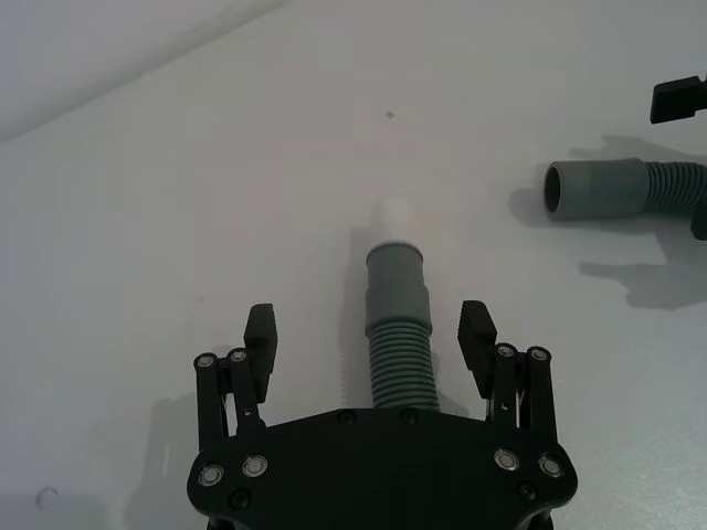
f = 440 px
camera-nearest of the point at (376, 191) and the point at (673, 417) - The point at (673, 417)
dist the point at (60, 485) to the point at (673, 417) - 7.9 in
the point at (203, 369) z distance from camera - 5.1 in
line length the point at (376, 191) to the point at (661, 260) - 5.2 in
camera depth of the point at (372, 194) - 7.9 in
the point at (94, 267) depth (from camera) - 6.6 in
